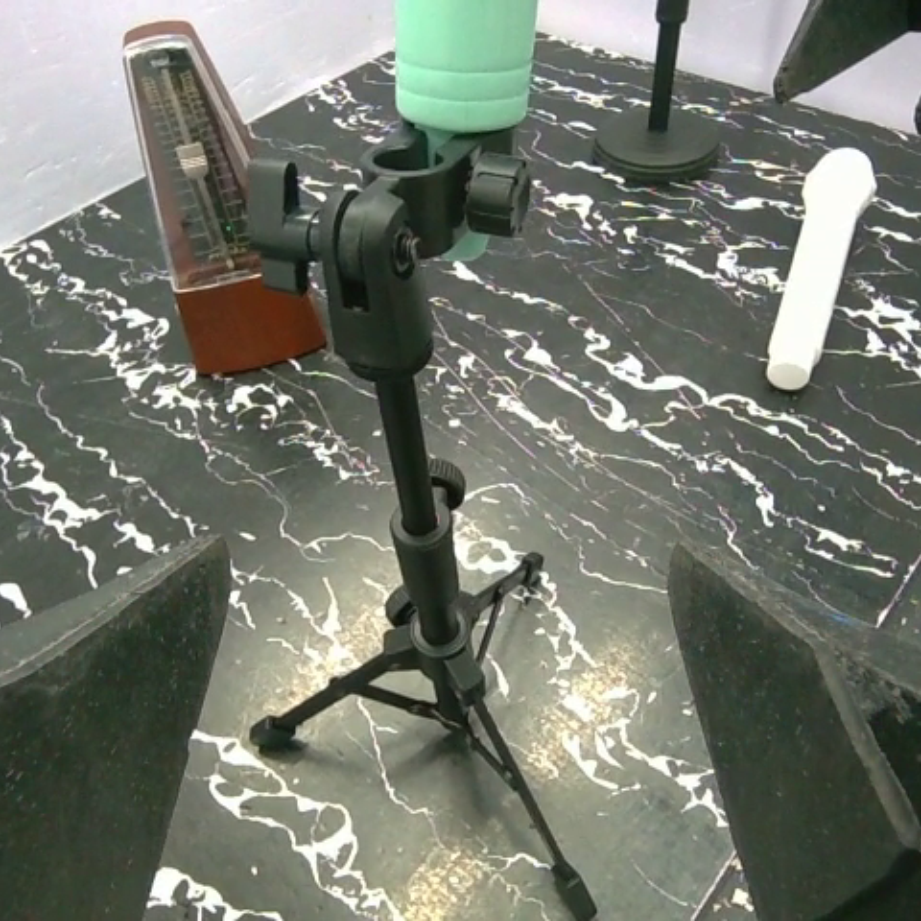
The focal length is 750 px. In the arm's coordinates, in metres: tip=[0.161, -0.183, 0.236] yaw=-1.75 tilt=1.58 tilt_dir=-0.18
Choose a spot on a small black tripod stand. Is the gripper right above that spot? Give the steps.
Small black tripod stand: pixel (371, 235)
Where the gripper would land: (483, 850)
Offset right in the image ≈ -0.013 m
Offset up in the image ≈ 0.044 m
Image right, in the arm's axes = (cos(yaw), sin(yaw)) = (cos(-1.75), sin(-1.75)) = (-0.178, -0.984)
Image up, in the arm's axes = (-sin(yaw), cos(yaw)) = (0.984, -0.178)
Move = offset right × image right + offset up × image up = -0.013 × (-0.178, -0.984) + 0.044 × (0.984, -0.178) = (0.046, 0.005) m
Target = tip + move = (0.161, -0.183) + (0.046, 0.005) = (0.207, -0.178) m
Length of the move = √(0.046² + 0.005²) = 0.046 m
Lined up (within 0.02 m)? 0.046 ≥ 0.02, so no
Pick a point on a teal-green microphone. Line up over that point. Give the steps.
Teal-green microphone: pixel (465, 52)
Where the gripper would land: (483, 850)
Offset right in the image ≈ 0.006 m (as if seen from straight overhead; perspective puts the point's pixel left of the landing spot)
Offset up in the image ≈ 0.092 m
Image right, in the arm's axes = (cos(yaw), sin(yaw)) = (cos(-1.75), sin(-1.75)) = (-0.178, -0.984)
Image up, in the arm's axes = (-sin(yaw), cos(yaw)) = (0.984, -0.178)
Move = offset right × image right + offset up × image up = 0.006 × (-0.178, -0.984) + 0.092 × (0.984, -0.178) = (0.089, -0.022) m
Target = tip + move = (0.161, -0.183) + (0.089, -0.022) = (0.250, -0.205) m
Length of the move = √(0.089² + (-0.022)²) = 0.092 m
Already lined up (within 0.02 m)? 0.092 ≥ 0.02, so no
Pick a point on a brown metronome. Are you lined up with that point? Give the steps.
Brown metronome: pixel (238, 325)
Where the gripper would land: (483, 850)
Offset right in the image ≈ -0.157 m
Offset up in the image ≈ 0.311 m
Image right, in the arm's axes = (cos(yaw), sin(yaw)) = (cos(-1.75), sin(-1.75)) = (-0.178, -0.984)
Image up, in the arm's axes = (-sin(yaw), cos(yaw)) = (0.984, -0.178)
Move = offset right × image right + offset up × image up = -0.157 × (-0.178, -0.984) + 0.311 × (0.984, -0.178) = (0.334, 0.099) m
Target = tip + move = (0.161, -0.183) + (0.334, 0.099) = (0.495, -0.084) m
Length of the move = √(0.334² + 0.099²) = 0.348 m
Lined up (within 0.02 m)? 0.348 ≥ 0.02, so no
